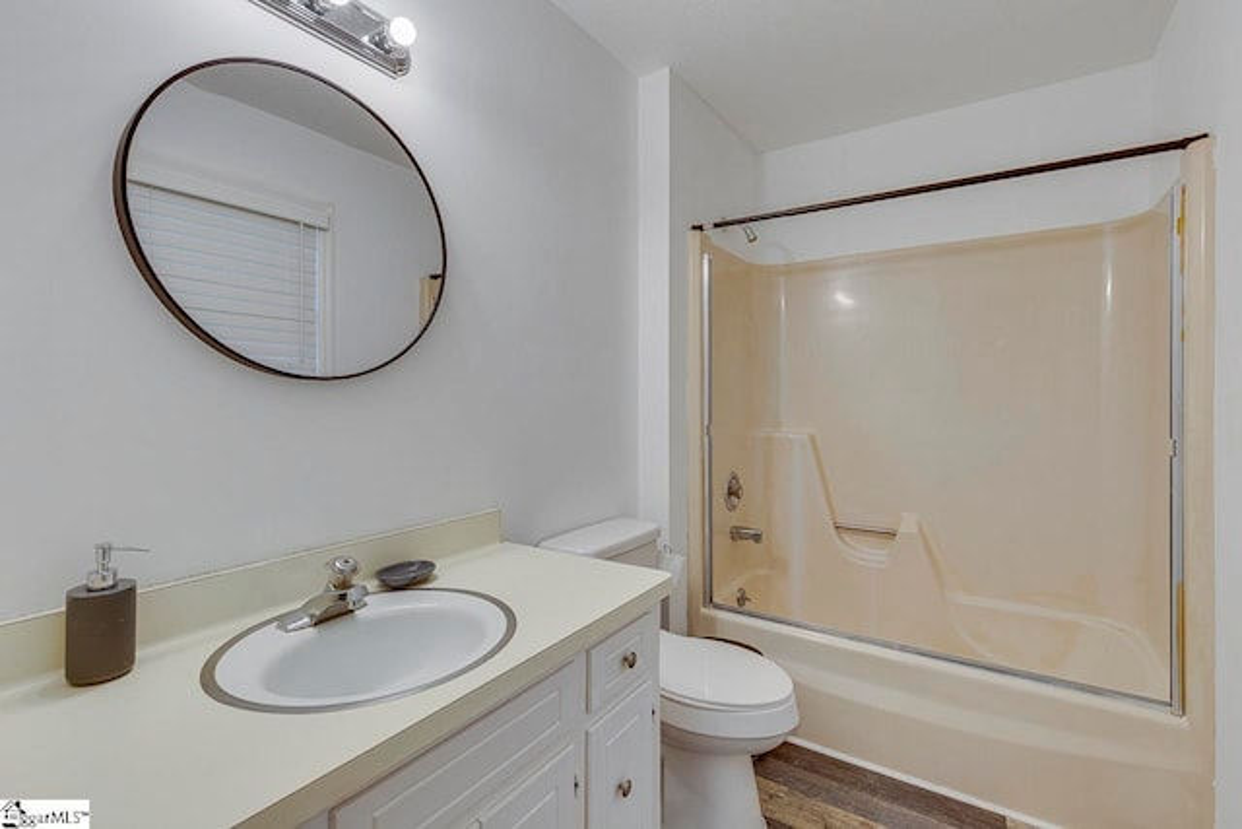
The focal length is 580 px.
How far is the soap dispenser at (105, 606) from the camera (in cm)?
78.2
